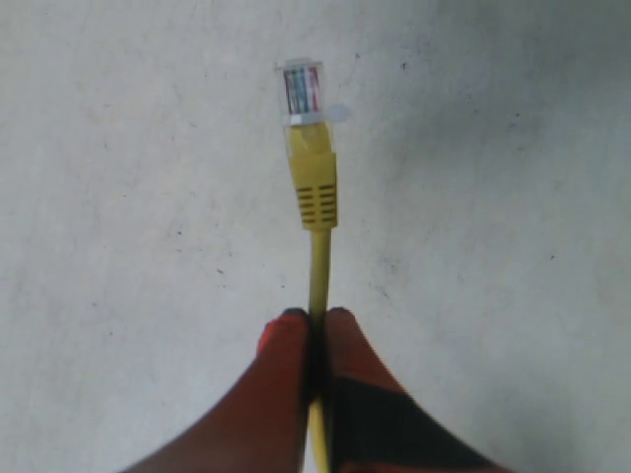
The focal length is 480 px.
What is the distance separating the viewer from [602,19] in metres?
0.181

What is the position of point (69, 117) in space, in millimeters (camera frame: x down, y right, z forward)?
(-42, -105, 210)

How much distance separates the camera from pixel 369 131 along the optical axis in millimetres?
192

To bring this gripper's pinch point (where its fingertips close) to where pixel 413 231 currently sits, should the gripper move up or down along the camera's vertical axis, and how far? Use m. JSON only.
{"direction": "up", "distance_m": 0.025}

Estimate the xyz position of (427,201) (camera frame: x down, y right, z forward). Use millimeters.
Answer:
(-5, 44, 189)

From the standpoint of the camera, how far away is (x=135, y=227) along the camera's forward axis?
20.5cm

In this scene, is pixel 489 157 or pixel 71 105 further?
pixel 71 105

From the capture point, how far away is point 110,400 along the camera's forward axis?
20.6 centimetres

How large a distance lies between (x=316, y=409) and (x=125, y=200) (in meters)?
0.135

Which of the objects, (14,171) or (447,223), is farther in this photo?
(14,171)

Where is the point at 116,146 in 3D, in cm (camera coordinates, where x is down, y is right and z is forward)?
(-2.9, -8.3, 20.7)

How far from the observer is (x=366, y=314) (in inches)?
7.56

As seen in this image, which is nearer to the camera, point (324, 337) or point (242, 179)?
point (324, 337)

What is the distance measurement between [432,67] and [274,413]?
15.4 cm

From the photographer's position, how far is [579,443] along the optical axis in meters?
0.182

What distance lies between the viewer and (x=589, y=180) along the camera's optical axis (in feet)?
0.596

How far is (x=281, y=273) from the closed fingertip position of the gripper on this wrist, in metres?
0.079

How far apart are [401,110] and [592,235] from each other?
0.277 feet

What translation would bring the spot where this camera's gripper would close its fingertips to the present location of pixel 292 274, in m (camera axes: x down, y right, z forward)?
(-0.008, -0.010, 0.076)

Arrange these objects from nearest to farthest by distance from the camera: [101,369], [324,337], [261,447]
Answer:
1. [261,447]
2. [324,337]
3. [101,369]

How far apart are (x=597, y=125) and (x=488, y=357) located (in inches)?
3.76

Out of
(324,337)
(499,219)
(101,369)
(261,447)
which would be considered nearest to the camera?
(261,447)

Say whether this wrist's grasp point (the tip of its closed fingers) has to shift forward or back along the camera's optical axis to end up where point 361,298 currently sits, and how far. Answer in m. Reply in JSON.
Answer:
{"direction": "forward", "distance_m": 0.073}

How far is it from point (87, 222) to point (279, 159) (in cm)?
8.7

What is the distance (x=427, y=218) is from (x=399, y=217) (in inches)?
0.42

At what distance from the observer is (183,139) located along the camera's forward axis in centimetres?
20.3

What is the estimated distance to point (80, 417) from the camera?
0.208 meters
